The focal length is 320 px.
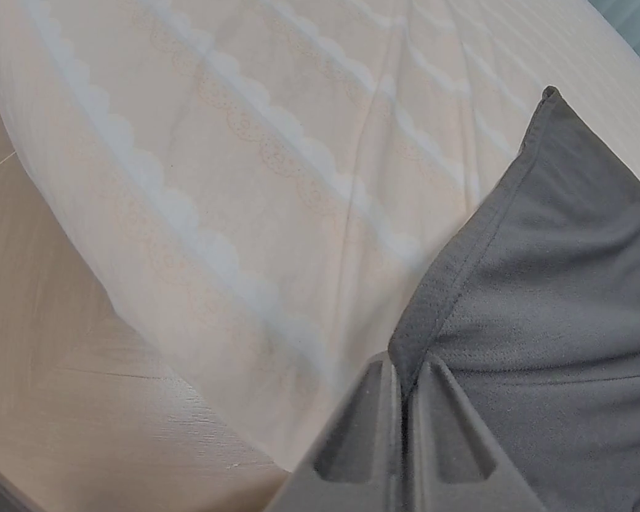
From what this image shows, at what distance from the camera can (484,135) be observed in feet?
0.707

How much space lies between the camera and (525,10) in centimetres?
34.6

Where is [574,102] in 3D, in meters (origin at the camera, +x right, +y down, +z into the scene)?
(0.316, -0.187, 0.286)

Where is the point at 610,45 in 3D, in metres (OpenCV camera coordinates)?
(0.746, -0.539, 0.486)

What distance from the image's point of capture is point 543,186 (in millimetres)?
207

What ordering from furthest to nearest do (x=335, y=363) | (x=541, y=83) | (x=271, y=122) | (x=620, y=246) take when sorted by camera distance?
1. (x=541, y=83)
2. (x=620, y=246)
3. (x=271, y=122)
4. (x=335, y=363)

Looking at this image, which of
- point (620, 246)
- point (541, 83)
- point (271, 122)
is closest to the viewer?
point (271, 122)

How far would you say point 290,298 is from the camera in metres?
0.155

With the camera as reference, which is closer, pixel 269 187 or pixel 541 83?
pixel 269 187

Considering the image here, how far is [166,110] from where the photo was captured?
0.533 ft

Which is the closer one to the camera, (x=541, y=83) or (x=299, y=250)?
(x=299, y=250)

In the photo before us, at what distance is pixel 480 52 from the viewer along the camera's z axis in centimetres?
25.5

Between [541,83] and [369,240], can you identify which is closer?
[369,240]

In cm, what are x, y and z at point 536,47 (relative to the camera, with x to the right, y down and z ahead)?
(28.6, -28.2, 30.5)

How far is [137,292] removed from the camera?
0.155 m

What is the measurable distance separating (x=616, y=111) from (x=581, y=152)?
251 mm

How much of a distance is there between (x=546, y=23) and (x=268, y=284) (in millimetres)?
603

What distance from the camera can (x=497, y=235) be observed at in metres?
0.179

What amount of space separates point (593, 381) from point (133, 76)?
0.357m

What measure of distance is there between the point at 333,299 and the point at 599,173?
304 millimetres

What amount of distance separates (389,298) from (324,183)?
7.1 cm

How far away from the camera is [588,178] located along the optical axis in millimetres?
230

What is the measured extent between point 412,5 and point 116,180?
0.981ft
